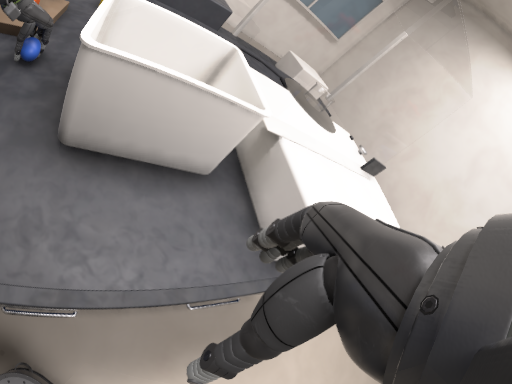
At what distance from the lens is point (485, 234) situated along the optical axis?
0.108ft

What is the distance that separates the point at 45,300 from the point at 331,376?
182.6 cm

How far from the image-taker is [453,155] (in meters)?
1.907

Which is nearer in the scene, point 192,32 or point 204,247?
point 204,247

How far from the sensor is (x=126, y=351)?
77.9cm

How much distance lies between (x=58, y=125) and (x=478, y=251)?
0.468m

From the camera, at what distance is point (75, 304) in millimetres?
217

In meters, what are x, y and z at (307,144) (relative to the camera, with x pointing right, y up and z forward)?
(0.120, 0.111, 0.574)

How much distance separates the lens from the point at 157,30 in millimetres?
404

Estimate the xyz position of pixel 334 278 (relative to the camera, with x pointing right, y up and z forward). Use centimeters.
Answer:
(2.3, -2.6, 7.0)

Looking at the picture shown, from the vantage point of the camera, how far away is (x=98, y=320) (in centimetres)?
77.7

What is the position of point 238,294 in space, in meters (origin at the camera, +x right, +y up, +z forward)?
(-0.028, -0.166, 0.385)

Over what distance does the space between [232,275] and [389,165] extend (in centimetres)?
251.7

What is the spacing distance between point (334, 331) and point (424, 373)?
2018 mm

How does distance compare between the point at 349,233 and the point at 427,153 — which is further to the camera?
the point at 427,153

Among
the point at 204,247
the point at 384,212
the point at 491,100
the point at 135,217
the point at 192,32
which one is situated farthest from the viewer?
the point at 491,100

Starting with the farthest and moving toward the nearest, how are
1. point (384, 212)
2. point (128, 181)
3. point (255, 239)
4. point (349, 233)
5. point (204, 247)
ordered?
point (384, 212) > point (204, 247) > point (128, 181) > point (255, 239) > point (349, 233)

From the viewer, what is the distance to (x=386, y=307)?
4.8 cm

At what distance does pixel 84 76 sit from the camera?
0.230 m

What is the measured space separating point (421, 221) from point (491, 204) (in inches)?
29.37

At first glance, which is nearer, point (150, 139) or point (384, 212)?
point (150, 139)

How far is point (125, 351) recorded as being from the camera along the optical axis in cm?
77.7

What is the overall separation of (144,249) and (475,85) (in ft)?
9.860
